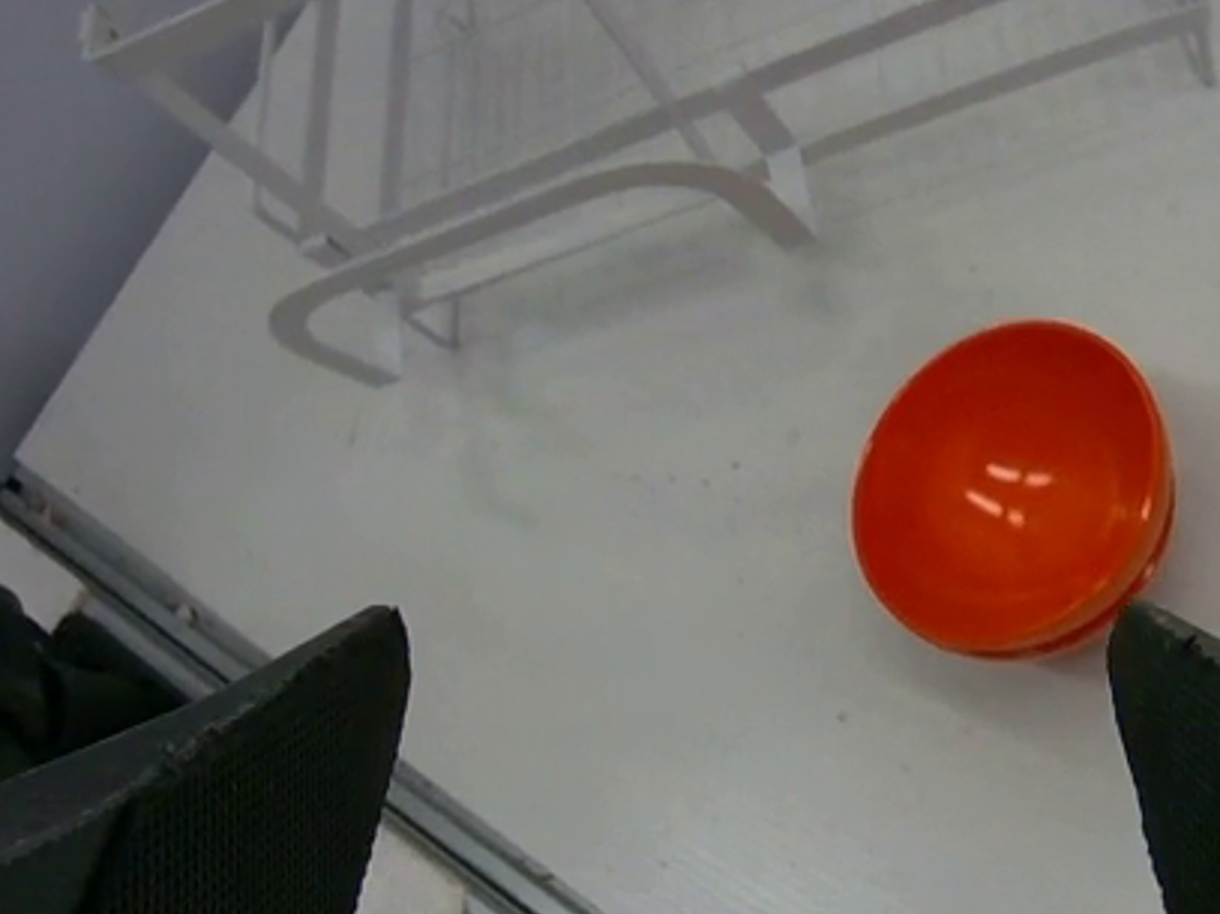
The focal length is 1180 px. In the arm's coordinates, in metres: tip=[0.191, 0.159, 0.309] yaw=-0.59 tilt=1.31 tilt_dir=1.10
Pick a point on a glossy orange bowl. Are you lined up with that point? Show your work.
Glossy orange bowl: pixel (1017, 468)
Going straight down, the gripper lands at: (1130, 826)
Offset right in the picture ≈ -0.018 m
Offset up in the picture ≈ 0.118 m
Picture right, in the arm's axes = (cos(yaw), sin(yaw)) = (cos(-0.59), sin(-0.59)) = (0.831, -0.556)
Picture up, in the arm's axes = (-sin(yaw), cos(yaw)) = (0.556, 0.831)
Move = offset right × picture right + offset up × picture up = -0.018 × (0.831, -0.556) + 0.118 × (0.556, 0.831) = (0.051, 0.108) m
Goal = tip + move = (0.191, 0.159) + (0.051, 0.108) = (0.242, 0.267) m
Length of the move = √(0.051² + 0.108²) = 0.119 m
Lined up (within 0.02 m)? 0.119 ≥ 0.02, so no
